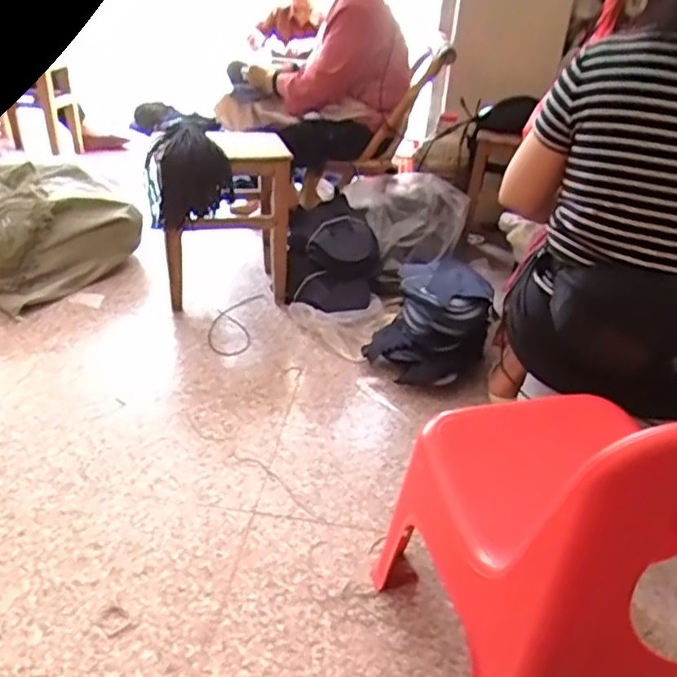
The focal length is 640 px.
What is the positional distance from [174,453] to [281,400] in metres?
0.27

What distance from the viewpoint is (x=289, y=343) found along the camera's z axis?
5.317ft

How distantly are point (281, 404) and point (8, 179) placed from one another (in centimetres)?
117.1

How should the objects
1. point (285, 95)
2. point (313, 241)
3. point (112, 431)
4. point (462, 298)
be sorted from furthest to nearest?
point (285, 95), point (313, 241), point (462, 298), point (112, 431)

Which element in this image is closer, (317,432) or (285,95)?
(317,432)

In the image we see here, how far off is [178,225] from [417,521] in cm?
106.3

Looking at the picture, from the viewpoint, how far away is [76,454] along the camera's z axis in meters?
1.22

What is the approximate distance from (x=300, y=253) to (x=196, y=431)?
673mm

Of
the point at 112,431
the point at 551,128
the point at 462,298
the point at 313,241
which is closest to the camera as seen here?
the point at 551,128

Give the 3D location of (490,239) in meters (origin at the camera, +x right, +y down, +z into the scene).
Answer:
(0.553, -0.360, 2.314)

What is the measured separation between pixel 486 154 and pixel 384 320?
0.84 meters

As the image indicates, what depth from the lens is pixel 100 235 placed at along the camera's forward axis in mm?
1844

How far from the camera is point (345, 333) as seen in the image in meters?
1.63

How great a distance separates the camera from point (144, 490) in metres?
1.16

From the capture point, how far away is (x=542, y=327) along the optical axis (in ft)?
3.51

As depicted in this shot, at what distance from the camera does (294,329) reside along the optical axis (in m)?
1.68

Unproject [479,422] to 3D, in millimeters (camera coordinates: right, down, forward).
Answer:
(194, 116, 876)

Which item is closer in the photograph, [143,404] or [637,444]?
[637,444]

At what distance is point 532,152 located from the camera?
1.09 m

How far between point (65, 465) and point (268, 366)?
0.50 metres

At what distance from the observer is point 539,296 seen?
1065mm

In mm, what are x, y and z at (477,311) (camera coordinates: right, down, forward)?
(316, -62, 1447)
